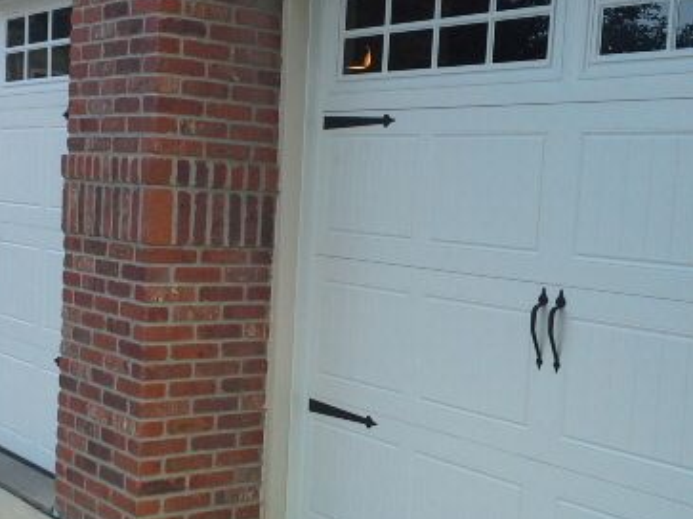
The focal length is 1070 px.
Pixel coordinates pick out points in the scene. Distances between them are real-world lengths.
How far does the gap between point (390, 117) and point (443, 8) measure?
0.45 m

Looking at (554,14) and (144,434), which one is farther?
(144,434)

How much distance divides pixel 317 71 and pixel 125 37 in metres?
0.78

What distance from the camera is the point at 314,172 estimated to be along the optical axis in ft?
14.3

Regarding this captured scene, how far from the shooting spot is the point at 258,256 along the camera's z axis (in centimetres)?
435

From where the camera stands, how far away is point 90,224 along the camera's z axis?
4.45 m

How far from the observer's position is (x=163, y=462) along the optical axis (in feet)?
13.9

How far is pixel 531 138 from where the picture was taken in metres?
3.55

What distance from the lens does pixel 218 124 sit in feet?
13.8

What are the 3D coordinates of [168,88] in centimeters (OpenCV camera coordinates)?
(-68, -65, 407)

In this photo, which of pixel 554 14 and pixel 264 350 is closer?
pixel 554 14

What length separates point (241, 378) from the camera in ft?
14.4

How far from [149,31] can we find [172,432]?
1.56 meters

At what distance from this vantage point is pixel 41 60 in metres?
5.45

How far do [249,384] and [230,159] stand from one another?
93 centimetres

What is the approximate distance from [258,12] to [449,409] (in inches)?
68.6

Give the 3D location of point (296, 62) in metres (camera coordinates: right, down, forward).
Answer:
(-0.20, -0.81, 4.35)

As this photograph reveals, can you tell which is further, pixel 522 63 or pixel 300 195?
pixel 300 195

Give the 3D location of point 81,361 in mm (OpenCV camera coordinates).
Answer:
(-1124, 432, 4548)

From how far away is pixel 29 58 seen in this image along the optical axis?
5.54 meters

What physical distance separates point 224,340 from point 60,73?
185 cm
